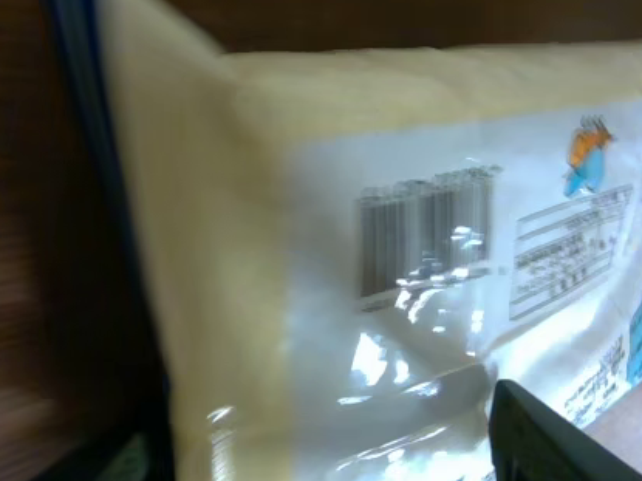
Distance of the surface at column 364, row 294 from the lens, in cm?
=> 7.5cm
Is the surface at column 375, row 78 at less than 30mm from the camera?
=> no
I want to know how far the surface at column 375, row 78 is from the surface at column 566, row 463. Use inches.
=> 2.3in
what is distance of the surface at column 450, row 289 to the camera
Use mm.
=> 85mm
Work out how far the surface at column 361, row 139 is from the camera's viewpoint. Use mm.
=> 66mm
